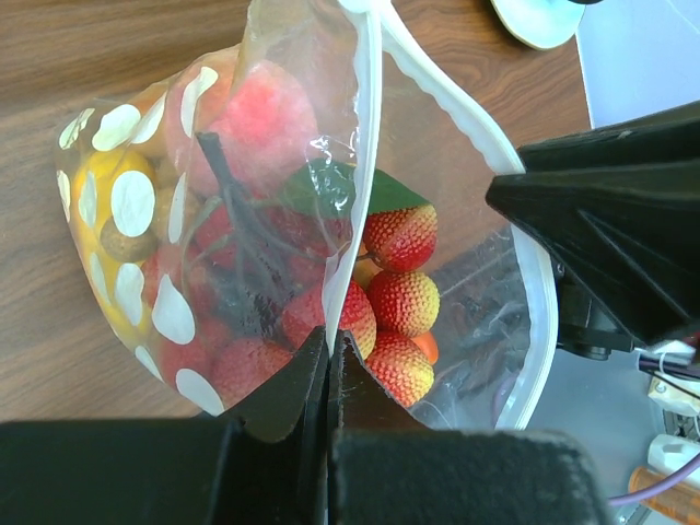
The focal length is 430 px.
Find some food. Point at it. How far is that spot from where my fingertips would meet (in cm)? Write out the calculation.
Where the fingertips would meet: at (333, 336), depth ≈ 14.8 cm
Food: at (397, 361), depth ≈ 18.0 cm
Ahead = object depth - fingertip depth = 18.0 - 14.8 = 3.2 cm
Right of the fingertips ≈ 2.5 cm
Down from the fingertips ≈ 1.6 cm
Straight-line distance = √(ahead² + right² + down²) = √(3.2² + 2.5² + 1.6²) = 4.4 cm
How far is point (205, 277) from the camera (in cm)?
16.5
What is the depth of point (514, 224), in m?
0.166
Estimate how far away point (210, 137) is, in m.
0.157
